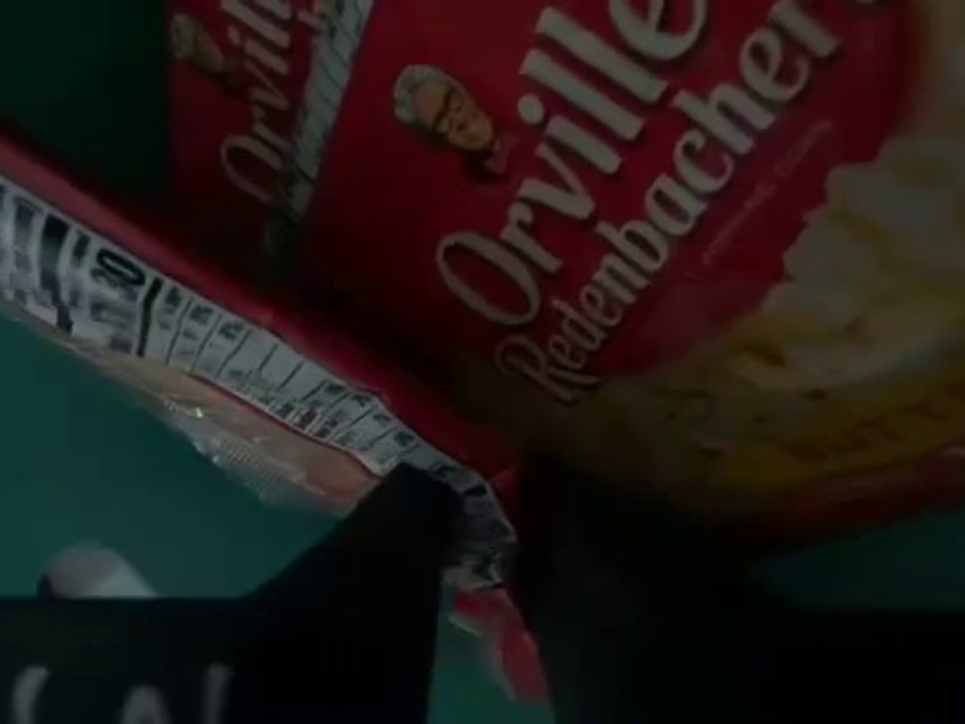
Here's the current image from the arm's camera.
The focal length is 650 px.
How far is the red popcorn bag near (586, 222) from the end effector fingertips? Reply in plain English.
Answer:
It measures 0.052 meters.
